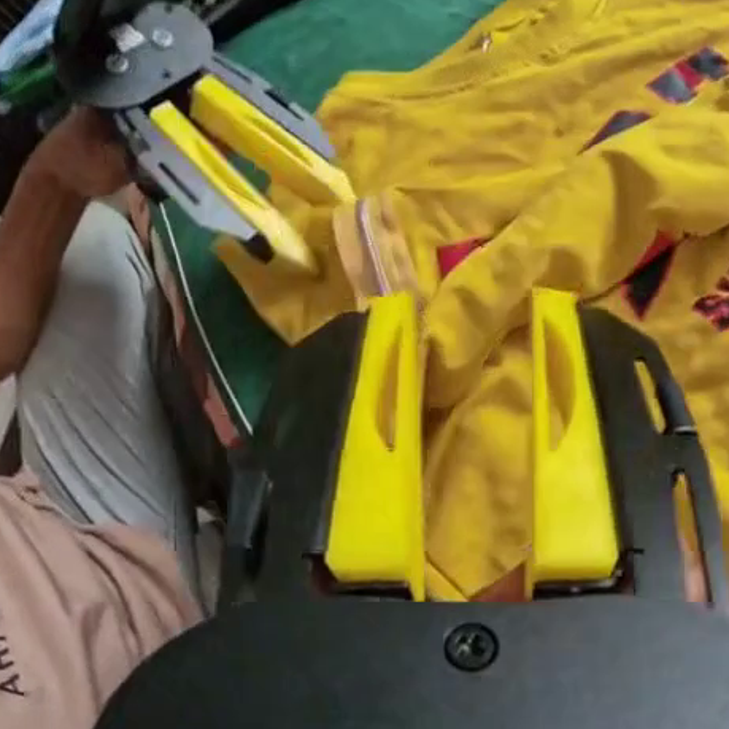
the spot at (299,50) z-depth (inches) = 26
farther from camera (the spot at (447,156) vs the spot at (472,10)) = spot at (472,10)
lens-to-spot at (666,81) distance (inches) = 12
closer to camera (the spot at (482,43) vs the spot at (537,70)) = spot at (537,70)
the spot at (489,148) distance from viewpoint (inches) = 16
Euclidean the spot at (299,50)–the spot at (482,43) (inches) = 14
